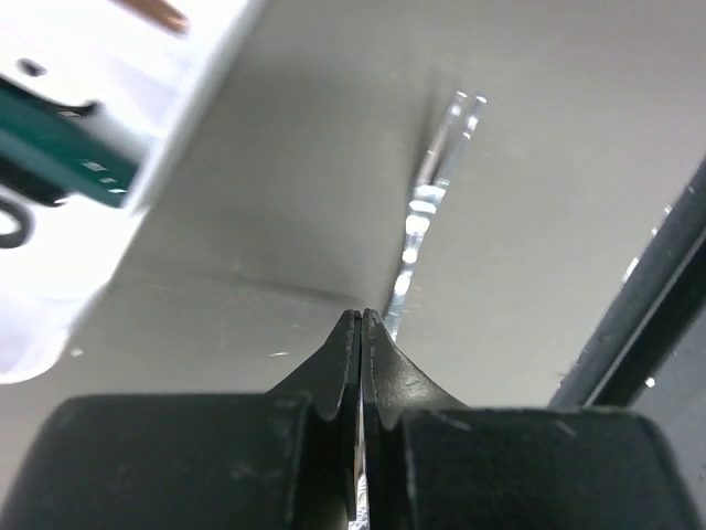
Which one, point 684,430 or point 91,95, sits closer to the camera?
point 91,95

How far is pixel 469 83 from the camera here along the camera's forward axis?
0.12 meters

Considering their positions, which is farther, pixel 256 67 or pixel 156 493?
pixel 256 67

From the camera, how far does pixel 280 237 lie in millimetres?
142

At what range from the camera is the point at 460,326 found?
0.17 meters

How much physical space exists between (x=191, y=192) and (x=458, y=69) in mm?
87

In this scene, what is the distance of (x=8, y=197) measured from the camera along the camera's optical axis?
4.69 inches

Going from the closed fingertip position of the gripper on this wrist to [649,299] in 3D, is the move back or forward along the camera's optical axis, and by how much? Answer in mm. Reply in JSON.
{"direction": "forward", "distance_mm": 36}

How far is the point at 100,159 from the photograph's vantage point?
112mm

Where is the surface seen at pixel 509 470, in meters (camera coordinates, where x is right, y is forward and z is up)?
(0.011, 0.030, -0.015)

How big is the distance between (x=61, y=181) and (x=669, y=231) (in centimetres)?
20.5

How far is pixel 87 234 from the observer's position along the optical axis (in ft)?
0.42

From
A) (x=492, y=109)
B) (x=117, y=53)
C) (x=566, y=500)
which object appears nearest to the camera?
(x=566, y=500)

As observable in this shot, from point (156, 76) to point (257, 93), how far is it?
2.6 centimetres

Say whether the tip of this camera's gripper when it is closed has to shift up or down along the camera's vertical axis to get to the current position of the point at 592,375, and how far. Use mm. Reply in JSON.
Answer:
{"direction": "down", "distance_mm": 33}

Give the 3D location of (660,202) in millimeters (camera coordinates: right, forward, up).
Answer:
(107, 151, 22)

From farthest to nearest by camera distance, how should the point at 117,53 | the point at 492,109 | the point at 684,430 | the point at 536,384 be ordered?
1. the point at 684,430
2. the point at 536,384
3. the point at 492,109
4. the point at 117,53

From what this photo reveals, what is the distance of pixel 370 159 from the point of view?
0.435ft

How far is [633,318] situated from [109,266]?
0.687 ft

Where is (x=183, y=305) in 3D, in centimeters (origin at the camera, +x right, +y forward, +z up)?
(-6.1, 15.0, -1.4)

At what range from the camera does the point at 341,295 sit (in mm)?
155

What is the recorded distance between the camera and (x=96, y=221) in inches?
4.99

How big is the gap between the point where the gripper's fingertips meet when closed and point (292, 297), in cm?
2.6

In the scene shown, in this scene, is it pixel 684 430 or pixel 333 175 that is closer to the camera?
pixel 333 175

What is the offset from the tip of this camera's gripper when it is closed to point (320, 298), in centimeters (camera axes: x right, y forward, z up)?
(-1.5, 0.5, 0.7)

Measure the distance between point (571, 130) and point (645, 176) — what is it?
3.5 cm
